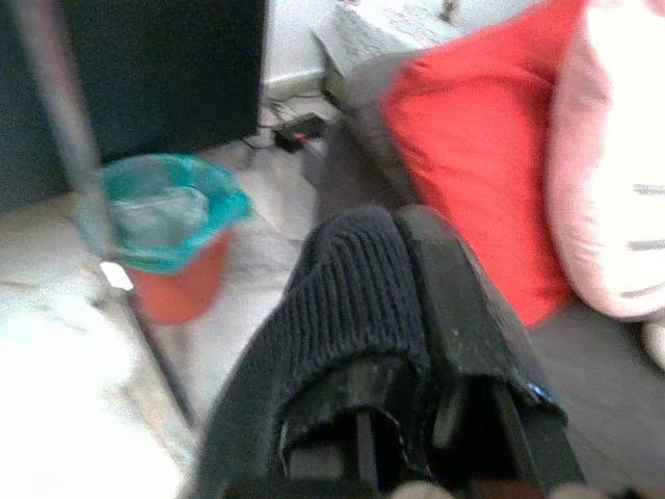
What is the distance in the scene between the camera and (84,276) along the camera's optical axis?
0.939 meters

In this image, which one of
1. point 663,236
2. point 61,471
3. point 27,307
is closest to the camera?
point 663,236

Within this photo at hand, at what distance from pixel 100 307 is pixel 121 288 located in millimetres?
403

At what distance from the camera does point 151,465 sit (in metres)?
0.707

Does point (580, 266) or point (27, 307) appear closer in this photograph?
point (580, 266)

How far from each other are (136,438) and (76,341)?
0.242 meters

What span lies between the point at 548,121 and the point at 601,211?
0.394 feet

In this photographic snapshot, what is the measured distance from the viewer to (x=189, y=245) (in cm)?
73.6

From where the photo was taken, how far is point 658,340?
0.483m

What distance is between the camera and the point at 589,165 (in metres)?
0.421

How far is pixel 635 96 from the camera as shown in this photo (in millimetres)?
392

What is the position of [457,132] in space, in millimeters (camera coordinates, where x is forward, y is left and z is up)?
(463, -137, 122)

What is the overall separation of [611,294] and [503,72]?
26.6 centimetres

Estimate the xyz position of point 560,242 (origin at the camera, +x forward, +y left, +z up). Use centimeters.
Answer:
(45.6, -24.8, 0.0)

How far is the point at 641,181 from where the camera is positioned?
40.4 cm

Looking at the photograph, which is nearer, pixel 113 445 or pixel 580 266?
pixel 580 266

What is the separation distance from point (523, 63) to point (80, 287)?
939 mm

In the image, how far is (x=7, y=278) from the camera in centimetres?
89.1

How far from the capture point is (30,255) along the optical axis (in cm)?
94.5

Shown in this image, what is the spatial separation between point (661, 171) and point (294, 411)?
46.3 centimetres

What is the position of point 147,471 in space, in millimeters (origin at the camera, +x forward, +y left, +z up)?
(700, 315, -386)

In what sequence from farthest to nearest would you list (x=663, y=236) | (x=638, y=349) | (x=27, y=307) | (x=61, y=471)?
(x=27, y=307), (x=61, y=471), (x=638, y=349), (x=663, y=236)

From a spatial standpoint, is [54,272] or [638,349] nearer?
[638,349]
